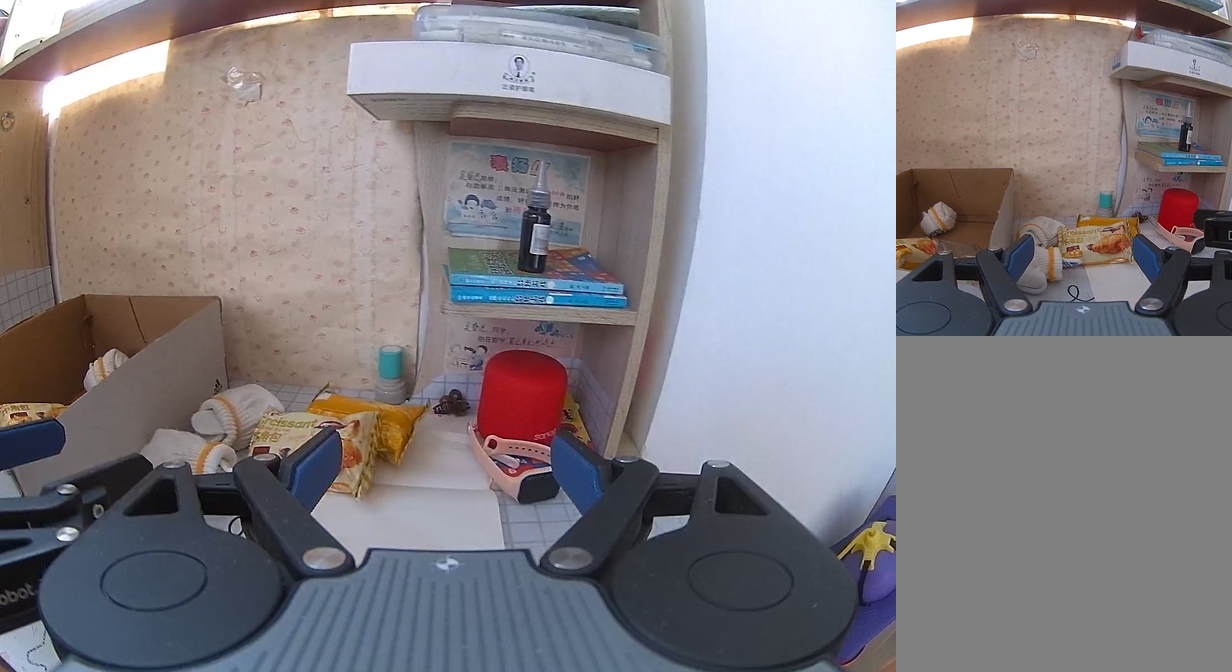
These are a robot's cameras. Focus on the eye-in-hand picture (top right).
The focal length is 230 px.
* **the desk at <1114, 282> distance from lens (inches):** 11.5
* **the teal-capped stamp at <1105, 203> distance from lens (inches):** 19.4
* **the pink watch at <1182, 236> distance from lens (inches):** 14.7
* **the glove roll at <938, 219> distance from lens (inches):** 14.5
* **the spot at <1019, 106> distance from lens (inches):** 17.7
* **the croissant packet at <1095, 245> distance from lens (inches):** 12.8
